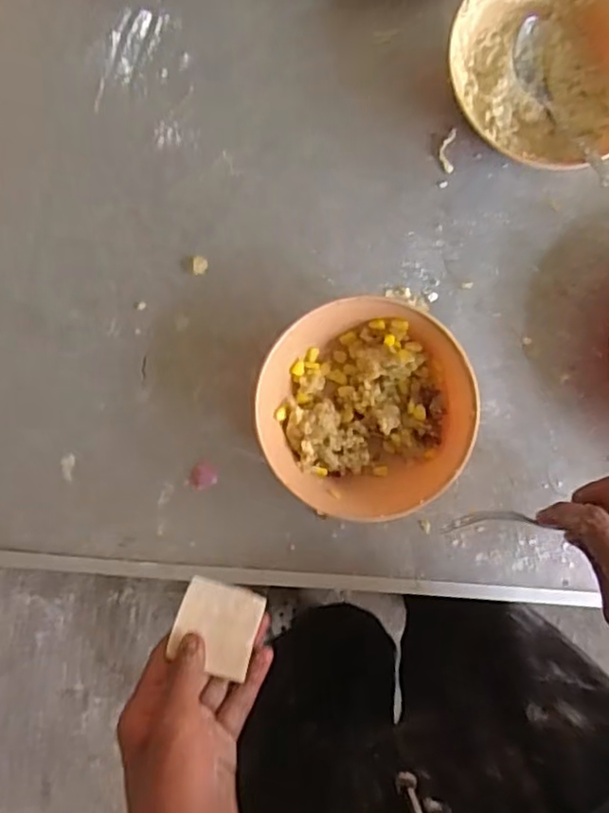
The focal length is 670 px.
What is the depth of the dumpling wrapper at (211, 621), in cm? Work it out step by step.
Opposite edges: (238, 586), (212, 676)
True size ≈ 5.9 cm
Apparent size = √((238 - 212)² + (676 - 586)²) = 94 px
Depth = focal length × true size / apparent size = 670 × 5.9 / 94 = 42.1 cm
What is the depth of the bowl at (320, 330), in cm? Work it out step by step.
Opposite edges: (253, 408), (479, 408)
True size ≈ 15.7 cm
Apparent size = 479 - 253 = 226 px
Depth = focal length × true size / apparent size = 670 × 15.7 / 226 = 46.5 cm
